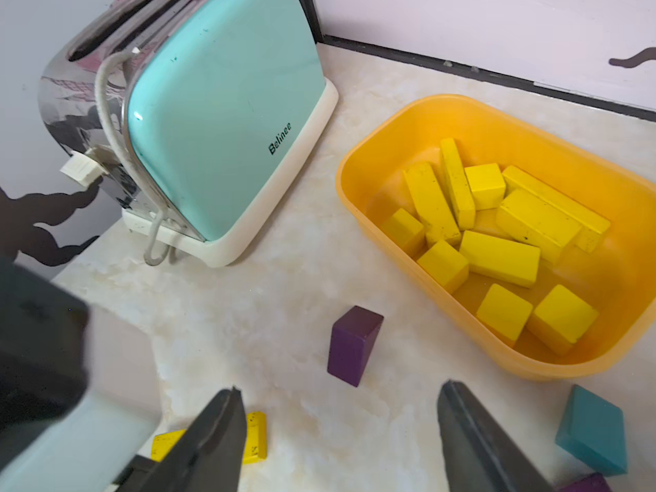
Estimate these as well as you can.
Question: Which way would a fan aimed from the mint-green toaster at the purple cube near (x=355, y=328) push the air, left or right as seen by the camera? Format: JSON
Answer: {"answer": "right"}

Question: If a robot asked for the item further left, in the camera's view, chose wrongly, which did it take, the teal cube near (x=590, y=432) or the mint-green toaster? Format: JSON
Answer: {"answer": "the teal cube"}

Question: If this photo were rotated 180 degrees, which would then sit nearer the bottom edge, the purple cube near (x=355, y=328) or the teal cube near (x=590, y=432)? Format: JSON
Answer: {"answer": "the purple cube"}

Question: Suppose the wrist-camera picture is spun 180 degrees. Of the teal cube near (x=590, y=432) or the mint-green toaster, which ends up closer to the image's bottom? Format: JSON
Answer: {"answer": "the mint-green toaster"}

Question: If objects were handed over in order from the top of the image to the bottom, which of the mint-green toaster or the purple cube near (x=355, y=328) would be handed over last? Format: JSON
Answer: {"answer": "the purple cube"}

